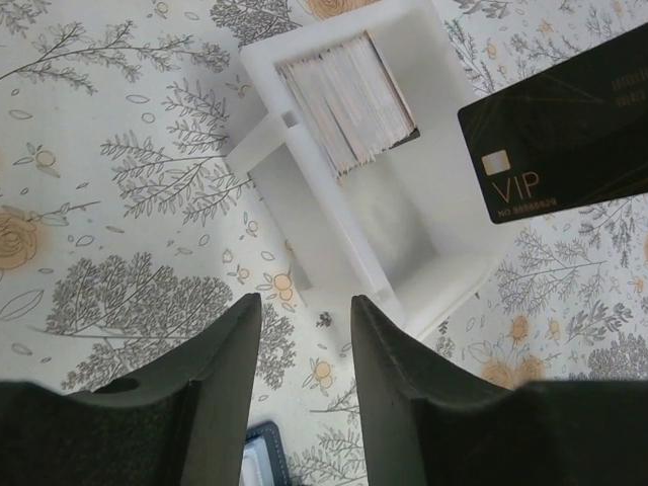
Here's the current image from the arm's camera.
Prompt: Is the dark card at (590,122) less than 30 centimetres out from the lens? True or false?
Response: true

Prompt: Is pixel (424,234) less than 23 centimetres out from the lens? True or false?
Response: false

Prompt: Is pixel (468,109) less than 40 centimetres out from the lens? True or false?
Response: true

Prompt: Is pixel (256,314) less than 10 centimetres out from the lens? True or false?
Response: false

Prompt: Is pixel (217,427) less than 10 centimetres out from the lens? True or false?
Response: true

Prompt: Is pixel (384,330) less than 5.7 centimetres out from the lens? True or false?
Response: false

